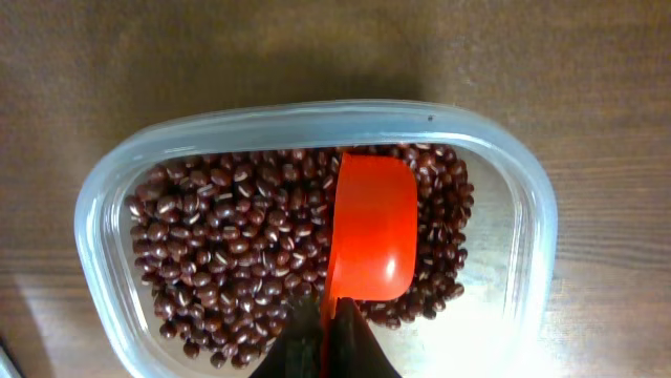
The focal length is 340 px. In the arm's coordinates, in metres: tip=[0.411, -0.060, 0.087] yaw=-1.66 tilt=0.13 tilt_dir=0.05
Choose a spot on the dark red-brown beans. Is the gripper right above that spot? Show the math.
Dark red-brown beans: pixel (232, 252)
Going straight down, the gripper lands at: (336, 200)
Error right in the picture ≈ -0.039 m
Error up in the picture ≈ -0.001 m
Picture right, in the arm's axes = (cos(yaw), sin(yaw)) = (cos(-1.66), sin(-1.66)) = (-0.089, -0.996)
Picture up, in the arm's axes = (-sin(yaw), cos(yaw)) = (0.996, -0.089)
Move = error right · picture right + error up · picture up = -0.039 · (-0.089, -0.996) + (-0.001) · (0.996, -0.089) = (0.002, 0.039) m
New position = tip + move = (0.411, -0.060) + (0.002, 0.039) = (0.413, -0.021) m
Length of the move = √(0.002² + 0.039²) = 0.039 m
Lined up (within 0.02 m)? 0.039 ≥ 0.02, so no
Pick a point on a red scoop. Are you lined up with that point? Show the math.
Red scoop: pixel (369, 236)
Going straight down, the gripper lands at: (336, 200)
Error right in the picture ≈ 0.011 m
Error up in the picture ≈ 0.015 m (as if seen from straight overhead; perspective puts the point's pixel below the landing spot)
Picture right, in the arm's axes = (cos(yaw), sin(yaw)) = (cos(-1.66), sin(-1.66)) = (-0.089, -0.996)
Picture up, in the arm's axes = (-sin(yaw), cos(yaw)) = (0.996, -0.089)
Move = error right · picture right + error up · picture up = 0.011 · (-0.089, -0.996) + 0.015 · (0.996, -0.089) = (0.014, -0.012) m
New position = tip + move = (0.411, -0.060) + (0.014, -0.012) = (0.425, -0.072) m
Length of the move = √(0.014² + (-0.012)²) = 0.018 m
Lined up (within 0.02 m)? 0.018 < 0.02, so yes
